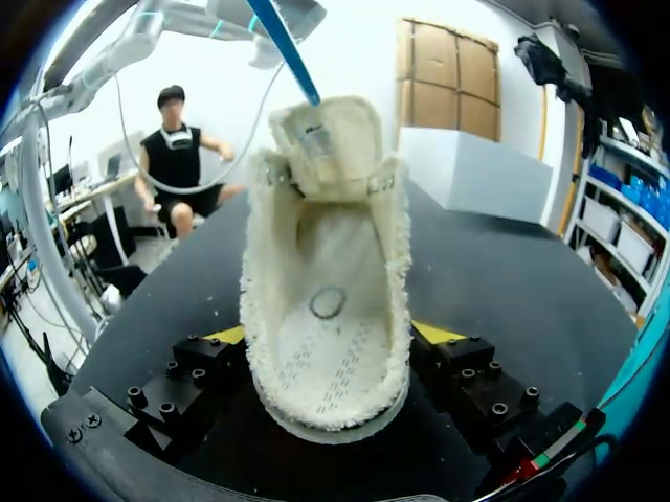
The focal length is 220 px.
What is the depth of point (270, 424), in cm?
7.9
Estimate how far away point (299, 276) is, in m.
0.156
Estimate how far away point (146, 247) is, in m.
1.566
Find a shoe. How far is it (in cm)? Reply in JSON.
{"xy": [330, 283], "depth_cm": 15.5}
